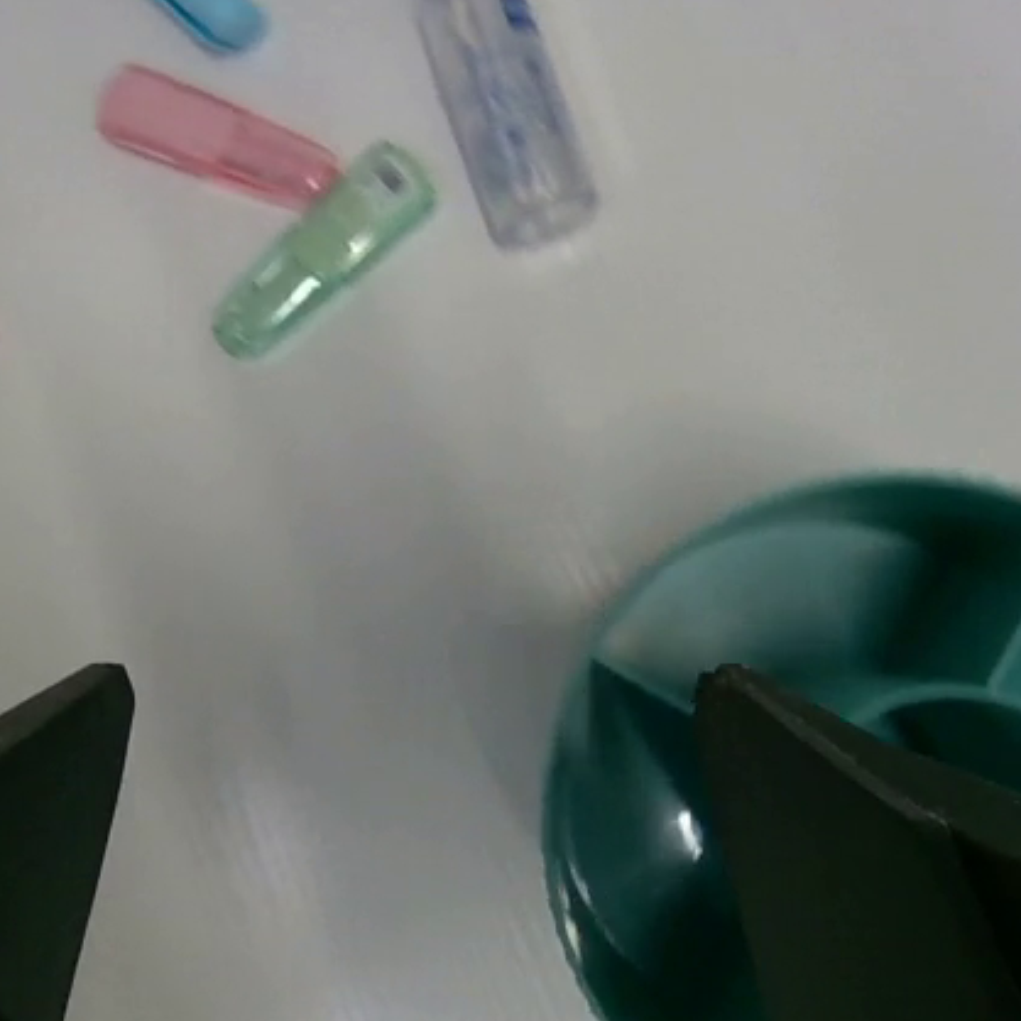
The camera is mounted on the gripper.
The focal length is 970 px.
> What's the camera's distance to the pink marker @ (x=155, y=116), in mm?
320 millimetres
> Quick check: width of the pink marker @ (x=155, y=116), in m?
0.026 metres
